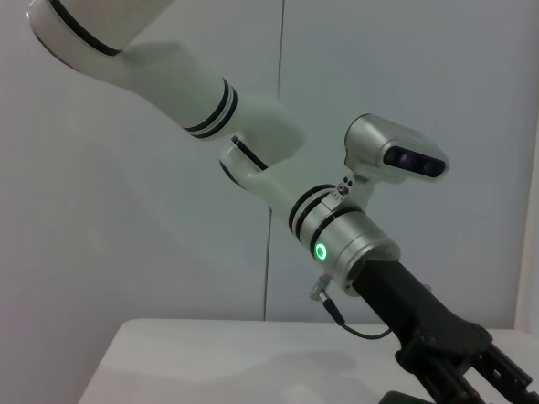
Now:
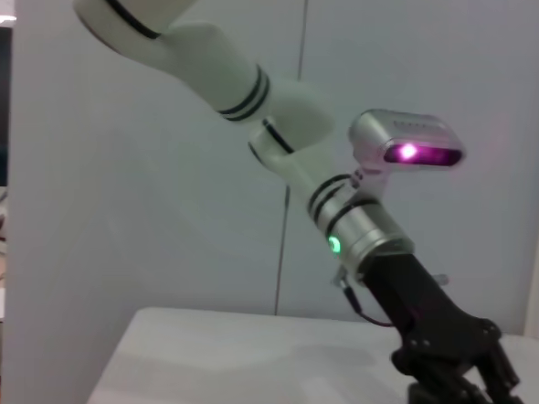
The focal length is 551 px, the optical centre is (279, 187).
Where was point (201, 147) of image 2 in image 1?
[180, 155]
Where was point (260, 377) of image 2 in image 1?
[244, 386]
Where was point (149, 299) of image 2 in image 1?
[133, 310]
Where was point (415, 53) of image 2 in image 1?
[391, 54]
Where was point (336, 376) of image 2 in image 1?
[321, 382]
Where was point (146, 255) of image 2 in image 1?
[128, 266]
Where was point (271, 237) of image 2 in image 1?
[254, 243]
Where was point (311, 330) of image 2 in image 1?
[296, 336]
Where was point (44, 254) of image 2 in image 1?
[24, 269]
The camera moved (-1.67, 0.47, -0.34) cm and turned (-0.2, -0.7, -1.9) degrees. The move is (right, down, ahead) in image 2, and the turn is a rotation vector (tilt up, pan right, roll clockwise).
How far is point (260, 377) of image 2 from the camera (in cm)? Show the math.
Match in image 1: (244, 386)
Lens distortion: small
With the camera's turn undone = (244, 386) rotated by (0.2, 0.7, 1.9) degrees = (244, 383)
Disparity in x = 244 - 260 = -16 px
Pixels from centre = 244 - 279 = -35 px
Depth = (focal length * move right - pixels from centre * move ahead) / disparity = (551 * (-1.67) - (-35) * (-0.34)) / (-16) = (-920.17 - 11.9) / (-16) = -932.07 / (-16) = 58.3 cm
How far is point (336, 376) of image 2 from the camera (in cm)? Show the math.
Match in image 1: (321, 382)
Lens distortion: small
With the camera's turn undone = (321, 382) rotated by (0.2, 0.7, 1.9) degrees = (321, 381)
Disparity in x = 321 - 336 = -15 px
Pixels from centre = 321 - 279 = 42 px
Depth = (focal length * move right - pixels from centre * move ahead) / disparity = (551 * (-1.67) - 42 * (-0.34)) / (-15) = (-920.17 - (-14.28)) / (-15) = -905.89 / (-15) = 60.4 cm
